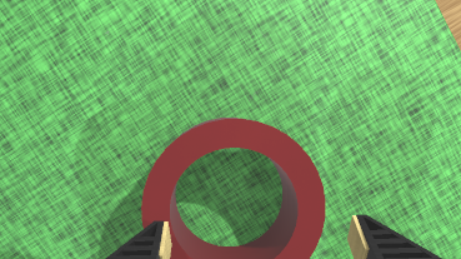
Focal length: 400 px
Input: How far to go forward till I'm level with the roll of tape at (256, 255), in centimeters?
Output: 7.2 cm
